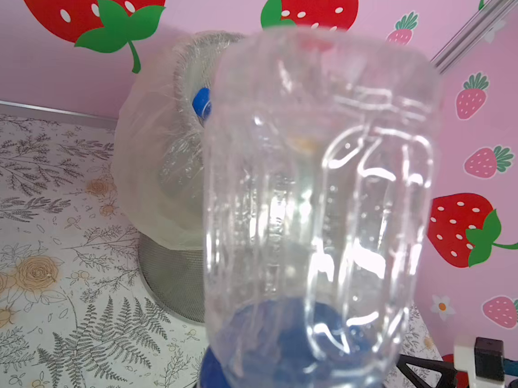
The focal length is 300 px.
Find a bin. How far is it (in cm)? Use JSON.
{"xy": [158, 181], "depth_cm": 21.8}
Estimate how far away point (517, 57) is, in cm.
64.1
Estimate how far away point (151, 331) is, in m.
0.408
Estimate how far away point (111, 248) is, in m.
0.431
